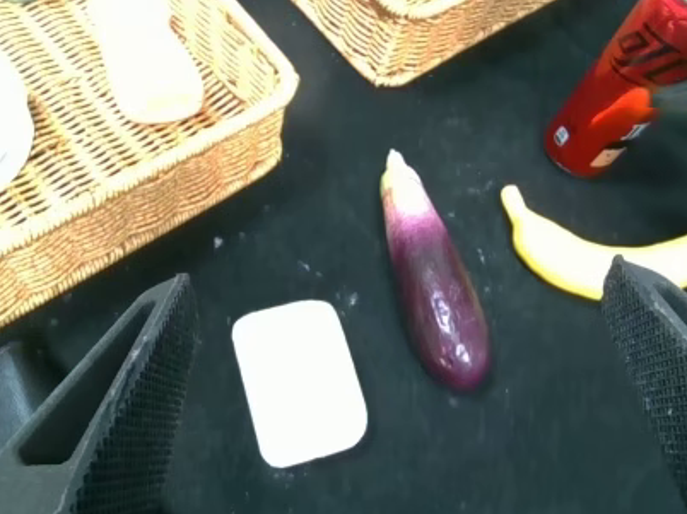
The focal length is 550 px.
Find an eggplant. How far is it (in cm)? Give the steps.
Pixel: (443, 313)
Edges: (399, 283), (459, 259)
Span in the image = sqrt((459 - 399)^2 + (283 - 259)^2) = 65 px
Real span ≈ 4.0 cm
Distance from the camera = focal length * real span / span in the image = 550 * 4.0 / 65 = 33.8 cm
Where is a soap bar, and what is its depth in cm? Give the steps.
Pixel: (154, 81)
Edges: (106, 68), (181, 45)
Span in the image = sqrt((181 - 106)^2 + (68 - 45)^2) = 78 px
Real span ≈ 4.8 cm
Distance from the camera = focal length * real span / span in the image = 550 * 4.8 / 78 = 33.8 cm
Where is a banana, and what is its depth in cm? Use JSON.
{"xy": [568, 260], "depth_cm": 36.8}
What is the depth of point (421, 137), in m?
0.413
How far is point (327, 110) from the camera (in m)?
0.402
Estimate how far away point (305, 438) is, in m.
0.286
